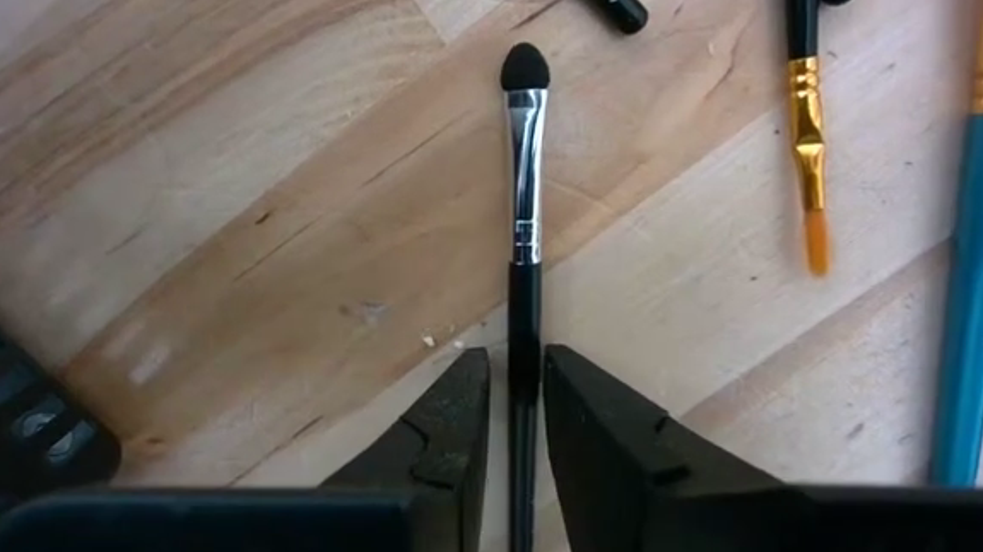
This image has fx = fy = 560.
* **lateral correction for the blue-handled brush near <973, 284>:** right
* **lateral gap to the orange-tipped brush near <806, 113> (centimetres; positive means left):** -5
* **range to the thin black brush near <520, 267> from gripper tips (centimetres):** 2
